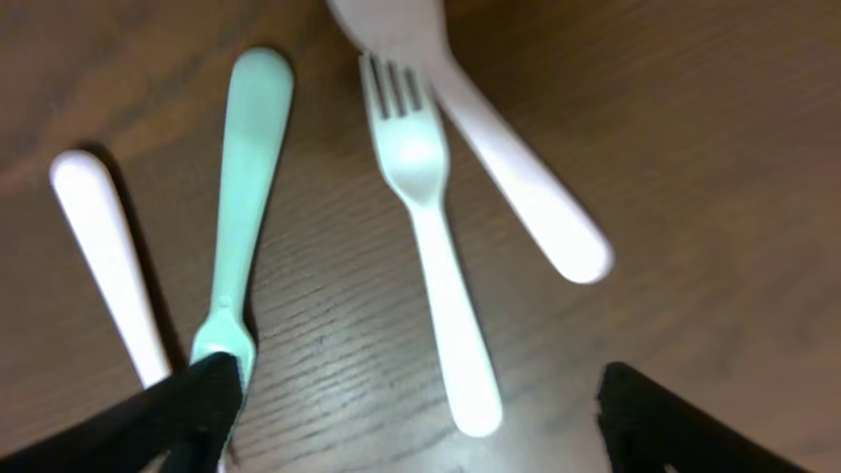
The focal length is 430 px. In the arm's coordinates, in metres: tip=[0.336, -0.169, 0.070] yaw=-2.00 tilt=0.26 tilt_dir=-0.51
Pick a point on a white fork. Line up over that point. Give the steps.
White fork: at (410, 142)
Going straight down, the gripper lands at: (412, 285)
Error right in the picture ≈ -0.001 m
Error up in the picture ≈ 0.058 m
Picture right, in the arm's axes = (cos(yaw), sin(yaw)) = (cos(-2.00), sin(-2.00)) = (-0.416, -0.909)
Picture up, in the arm's axes = (-sin(yaw), cos(yaw)) = (0.909, -0.416)
Move = error right × picture right + error up × picture up = -0.001 × (-0.416, -0.909) + 0.058 × (0.909, -0.416) = (0.053, -0.023) m
Target = tip + move = (0.336, -0.169) + (0.053, -0.023) = (0.389, -0.192) m
Length of the move = √(0.053² + (-0.023)²) = 0.058 m
Lined up before moving (within 0.02 m)? 0.058 ≥ 0.02, so no
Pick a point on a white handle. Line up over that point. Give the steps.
White handle: at (471, 388)
Going straight down, the gripper lands at: (412, 285)
Error right in the picture ≈ 0.026 m
Error up in the picture ≈ -0.047 m
Picture right, in the arm's axes = (cos(yaw), sin(yaw)) = (cos(-2.00), sin(-2.00)) = (-0.416, -0.909)
Picture up, in the arm's axes = (-sin(yaw), cos(yaw)) = (0.909, -0.416)
Move = error right × picture right + error up × picture up = 0.026 × (-0.416, -0.909) + (-0.047) × (0.909, -0.416) = (-0.054, -0.004) m
Target = tip + move = (0.336, -0.169) + (-0.054, -0.004) = (0.282, -0.173) m
Length of the move = √((-0.054)² + (-0.004)²) = 0.054 m
Lined up before moving (within 0.02 m)? 0.054 ≥ 0.02, so no
